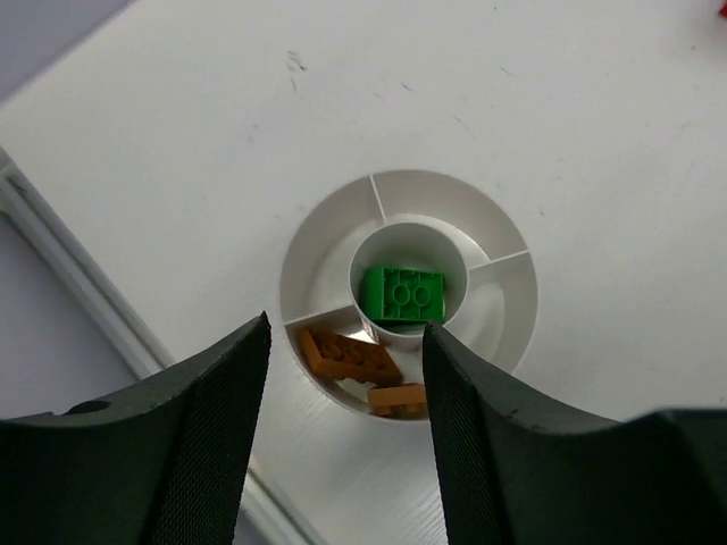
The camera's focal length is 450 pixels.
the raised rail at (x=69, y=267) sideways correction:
25 cm left.
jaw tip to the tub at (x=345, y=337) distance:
12 cm.
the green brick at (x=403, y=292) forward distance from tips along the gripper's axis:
9 cm.
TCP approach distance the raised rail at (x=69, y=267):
17 cm.
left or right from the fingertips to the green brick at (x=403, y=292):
Right.
